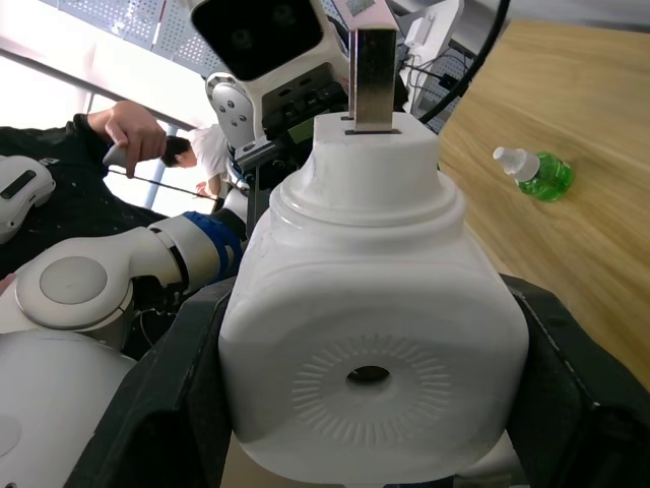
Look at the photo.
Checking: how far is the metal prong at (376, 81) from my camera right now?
7.1 cm.
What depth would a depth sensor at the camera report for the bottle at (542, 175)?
40.3 cm.
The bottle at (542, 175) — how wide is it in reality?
4.2 cm.
